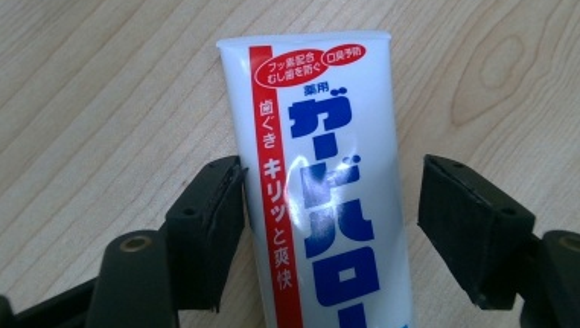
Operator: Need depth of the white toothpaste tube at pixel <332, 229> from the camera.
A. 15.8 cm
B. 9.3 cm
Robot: B.
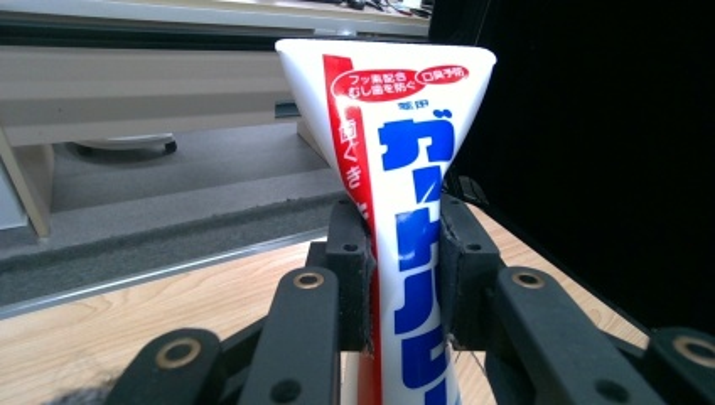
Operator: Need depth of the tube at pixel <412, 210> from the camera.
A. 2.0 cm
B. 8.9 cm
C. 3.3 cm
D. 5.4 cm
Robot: B.
